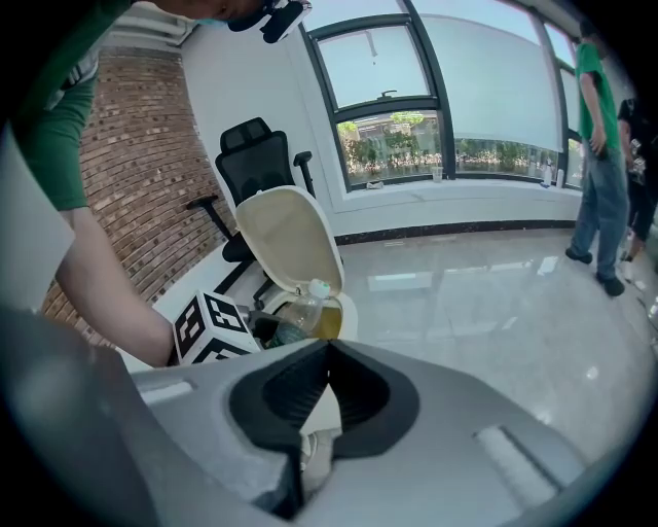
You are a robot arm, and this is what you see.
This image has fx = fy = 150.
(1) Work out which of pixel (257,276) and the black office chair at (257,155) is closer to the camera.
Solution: the black office chair at (257,155)
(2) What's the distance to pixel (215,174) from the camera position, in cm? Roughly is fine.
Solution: 116 cm
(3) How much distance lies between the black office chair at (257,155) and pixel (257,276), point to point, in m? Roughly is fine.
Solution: 0.96 m
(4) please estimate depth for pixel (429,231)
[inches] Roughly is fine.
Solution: 44 in
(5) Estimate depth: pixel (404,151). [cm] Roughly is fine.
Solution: 108 cm
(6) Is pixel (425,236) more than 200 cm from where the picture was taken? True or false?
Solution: false
